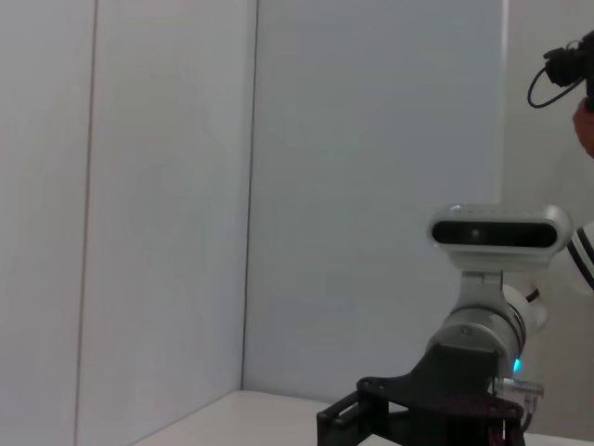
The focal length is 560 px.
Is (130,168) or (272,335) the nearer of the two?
(130,168)

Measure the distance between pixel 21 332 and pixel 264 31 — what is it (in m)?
0.605

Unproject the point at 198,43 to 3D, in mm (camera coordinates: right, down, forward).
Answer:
(-125, -247, 770)

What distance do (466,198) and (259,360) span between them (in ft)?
1.338

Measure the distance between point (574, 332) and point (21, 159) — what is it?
120.2 cm

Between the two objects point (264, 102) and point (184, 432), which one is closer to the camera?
point (184, 432)

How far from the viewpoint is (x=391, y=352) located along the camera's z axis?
0.831 metres

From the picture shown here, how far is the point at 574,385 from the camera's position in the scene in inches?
50.88

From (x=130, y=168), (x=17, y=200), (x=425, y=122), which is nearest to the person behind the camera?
(x=17, y=200)

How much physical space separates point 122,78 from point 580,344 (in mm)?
1148

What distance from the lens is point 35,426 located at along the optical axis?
1.730 feet

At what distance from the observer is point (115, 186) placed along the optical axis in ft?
2.051

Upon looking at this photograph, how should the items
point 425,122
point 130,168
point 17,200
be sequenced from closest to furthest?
point 17,200 < point 130,168 < point 425,122

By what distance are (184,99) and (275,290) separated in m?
0.333

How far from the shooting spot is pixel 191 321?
773mm

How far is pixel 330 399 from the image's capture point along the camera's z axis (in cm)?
86.1

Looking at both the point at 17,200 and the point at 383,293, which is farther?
the point at 383,293

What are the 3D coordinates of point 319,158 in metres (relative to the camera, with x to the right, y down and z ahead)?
(0.045, -0.105, 0.880)

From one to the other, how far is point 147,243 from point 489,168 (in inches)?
18.54

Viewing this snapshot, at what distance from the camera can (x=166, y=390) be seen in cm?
72.2

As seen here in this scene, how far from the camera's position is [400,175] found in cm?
83.1

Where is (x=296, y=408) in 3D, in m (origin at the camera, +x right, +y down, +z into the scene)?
(0.008, 0.266, 0.825)

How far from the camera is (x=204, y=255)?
2.626ft
